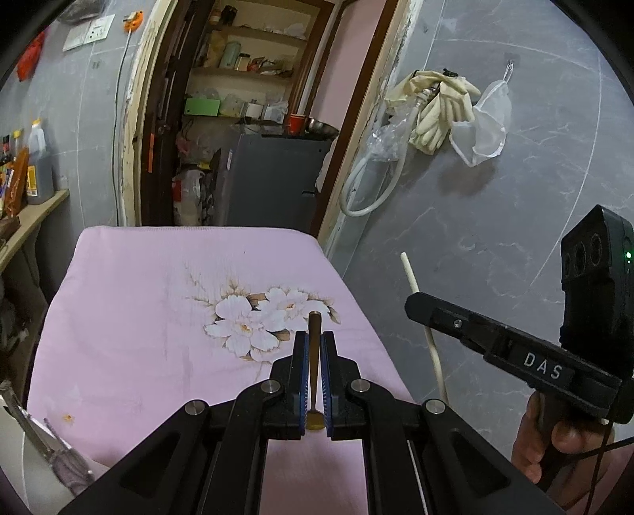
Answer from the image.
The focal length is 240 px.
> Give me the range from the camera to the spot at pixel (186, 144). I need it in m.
1.354 metres
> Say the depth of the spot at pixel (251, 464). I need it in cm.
4.6 centimetres
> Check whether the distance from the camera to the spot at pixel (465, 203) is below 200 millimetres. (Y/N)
N
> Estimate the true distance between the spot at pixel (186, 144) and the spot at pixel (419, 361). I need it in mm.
1822 millimetres
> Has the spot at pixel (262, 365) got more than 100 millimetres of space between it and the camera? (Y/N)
Y
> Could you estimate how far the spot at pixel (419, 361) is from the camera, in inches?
25.7 inches
